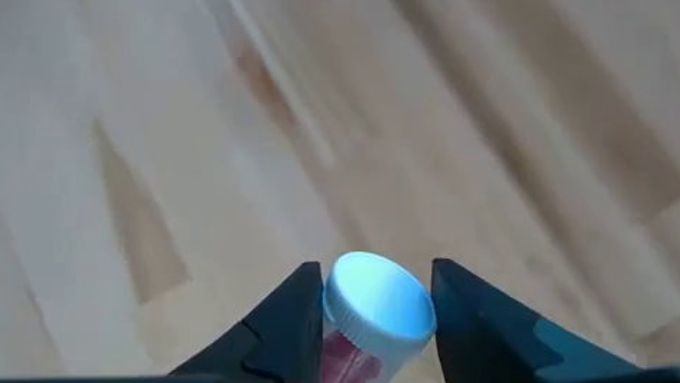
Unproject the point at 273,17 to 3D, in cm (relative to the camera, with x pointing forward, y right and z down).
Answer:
(28.7, -4.1, -10.7)

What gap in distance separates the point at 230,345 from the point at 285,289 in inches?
0.92

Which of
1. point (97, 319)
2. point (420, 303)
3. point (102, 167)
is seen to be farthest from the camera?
point (102, 167)

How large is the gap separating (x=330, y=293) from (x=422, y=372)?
0.535ft

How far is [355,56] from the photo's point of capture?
28.0cm

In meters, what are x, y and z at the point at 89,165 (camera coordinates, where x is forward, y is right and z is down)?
(0.268, -0.146, -0.015)

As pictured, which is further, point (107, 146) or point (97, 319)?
point (107, 146)

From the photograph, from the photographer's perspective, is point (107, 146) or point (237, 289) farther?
point (107, 146)

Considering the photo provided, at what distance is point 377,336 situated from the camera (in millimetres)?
92

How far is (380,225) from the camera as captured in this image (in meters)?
0.256

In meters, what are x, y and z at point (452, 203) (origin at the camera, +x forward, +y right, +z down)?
(0.257, 0.062, 0.007)

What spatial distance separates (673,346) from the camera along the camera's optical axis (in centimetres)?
23.7

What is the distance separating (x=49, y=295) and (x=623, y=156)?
0.329m

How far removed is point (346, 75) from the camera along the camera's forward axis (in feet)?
0.909

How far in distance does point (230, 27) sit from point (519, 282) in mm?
224

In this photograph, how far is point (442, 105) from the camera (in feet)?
0.889

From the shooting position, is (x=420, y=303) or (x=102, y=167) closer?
(x=420, y=303)

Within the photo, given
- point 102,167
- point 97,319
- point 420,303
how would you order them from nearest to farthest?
point 420,303 < point 97,319 < point 102,167

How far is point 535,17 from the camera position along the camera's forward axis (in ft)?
0.927

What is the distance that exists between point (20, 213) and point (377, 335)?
0.840 feet

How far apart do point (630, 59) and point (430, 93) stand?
12.1 cm

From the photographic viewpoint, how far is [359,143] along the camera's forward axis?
0.875 ft

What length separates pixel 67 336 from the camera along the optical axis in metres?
0.245
